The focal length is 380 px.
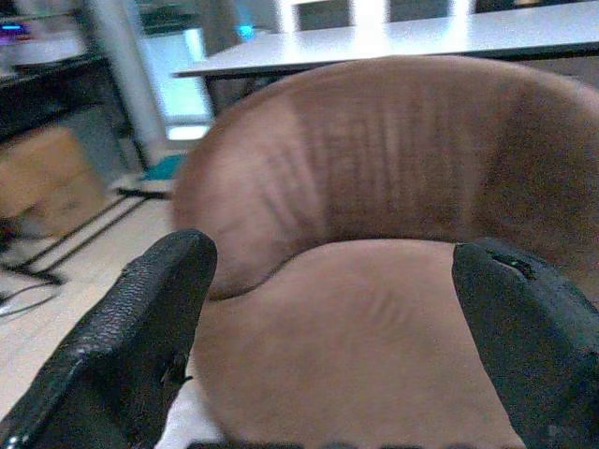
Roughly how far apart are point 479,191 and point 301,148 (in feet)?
1.18

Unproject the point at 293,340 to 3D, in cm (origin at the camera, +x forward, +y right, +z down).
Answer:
(60.7, -1.3, 18.8)

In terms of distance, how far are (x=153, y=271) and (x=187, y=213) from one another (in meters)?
0.63

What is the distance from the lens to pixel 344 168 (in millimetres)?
792

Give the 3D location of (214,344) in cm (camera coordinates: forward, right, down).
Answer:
(65.3, -14.9, 20.9)

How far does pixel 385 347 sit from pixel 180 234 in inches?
20.75

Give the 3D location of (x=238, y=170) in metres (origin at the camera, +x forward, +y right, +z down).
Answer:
(0.717, -0.119, -0.099)

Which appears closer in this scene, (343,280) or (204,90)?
(343,280)

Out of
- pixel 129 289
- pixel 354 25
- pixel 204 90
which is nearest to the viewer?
pixel 129 289

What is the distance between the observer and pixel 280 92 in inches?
31.57

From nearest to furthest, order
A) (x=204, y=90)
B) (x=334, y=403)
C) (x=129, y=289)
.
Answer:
(x=129, y=289)
(x=334, y=403)
(x=204, y=90)

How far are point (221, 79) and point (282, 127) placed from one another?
38.0 cm

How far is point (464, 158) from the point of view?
28.90 inches

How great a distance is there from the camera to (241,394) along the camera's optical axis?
0.57 meters

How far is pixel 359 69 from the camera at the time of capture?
80.3 cm

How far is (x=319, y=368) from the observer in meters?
0.56

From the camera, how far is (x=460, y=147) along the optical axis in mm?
733

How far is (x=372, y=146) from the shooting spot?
0.78m

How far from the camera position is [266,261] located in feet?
2.53

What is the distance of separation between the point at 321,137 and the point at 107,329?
752 mm

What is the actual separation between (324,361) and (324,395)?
5.0cm

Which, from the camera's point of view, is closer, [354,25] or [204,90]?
[204,90]

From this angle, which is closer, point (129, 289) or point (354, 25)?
point (129, 289)
